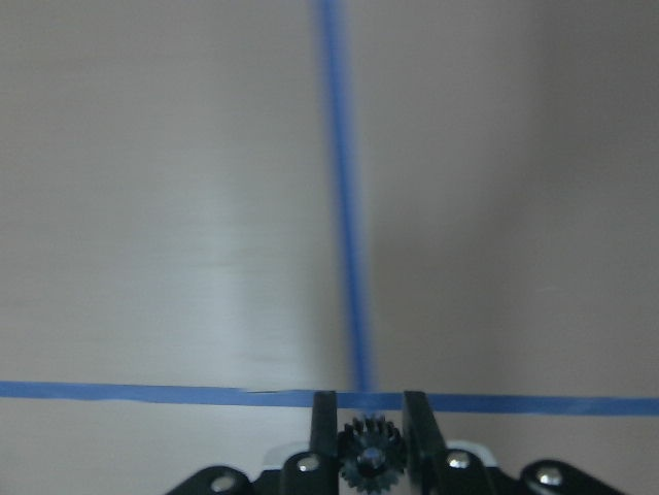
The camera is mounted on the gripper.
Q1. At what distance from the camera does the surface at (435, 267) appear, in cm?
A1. 22.9

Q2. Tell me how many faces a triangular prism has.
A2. Five faces.

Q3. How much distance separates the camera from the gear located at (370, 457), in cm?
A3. 12.3

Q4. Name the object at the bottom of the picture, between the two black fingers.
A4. It is a small black gear with teeth around its edge.

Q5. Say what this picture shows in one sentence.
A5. A black gripper with a small dark gear between its fingers is seen in front of a pale grey surface marked with blue strips.

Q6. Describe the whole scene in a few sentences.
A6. A black gripper reaches in from the bottom edge of the picture, with a small dark toothed gear between its two fingers. Behind it is a plain pale grey surface with a horizontal strip of blue tape and a blurrier blue strip running up from it to the top. Soft shadows and a dull sheen show on the surface.

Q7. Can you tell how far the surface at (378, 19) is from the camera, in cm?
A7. 21.1

